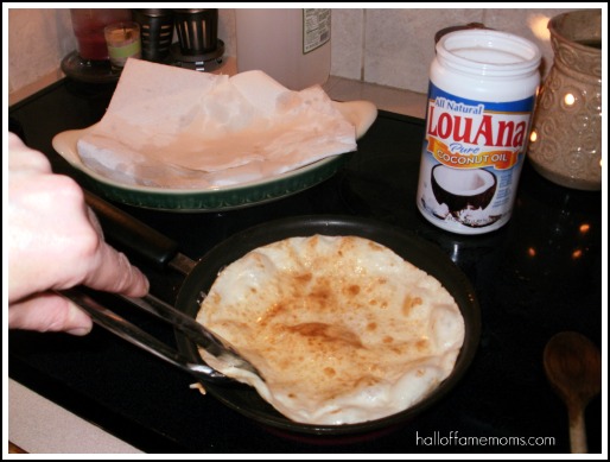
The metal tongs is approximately 32 millimeters in width.
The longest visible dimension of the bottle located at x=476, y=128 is 158 millimeters.
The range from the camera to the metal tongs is 685 millimeters.
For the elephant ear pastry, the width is 190 millimeters.
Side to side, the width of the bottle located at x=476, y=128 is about 80 millimeters.
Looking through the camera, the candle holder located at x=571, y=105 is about 869 millimeters away.
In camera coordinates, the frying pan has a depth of 830 millimeters.
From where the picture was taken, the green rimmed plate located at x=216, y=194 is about 875 millimeters away.
